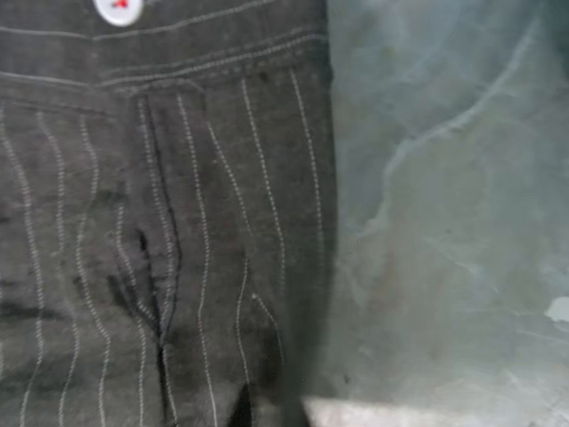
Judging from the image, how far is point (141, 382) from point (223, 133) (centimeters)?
7.4 centimeters
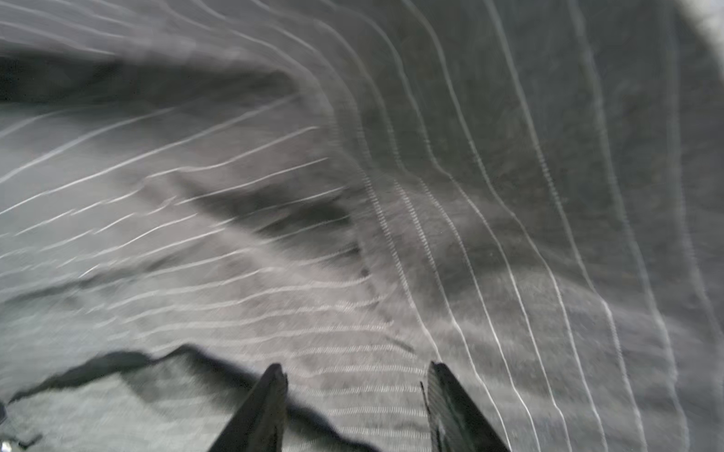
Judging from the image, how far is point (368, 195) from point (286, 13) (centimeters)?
6.3 centimeters
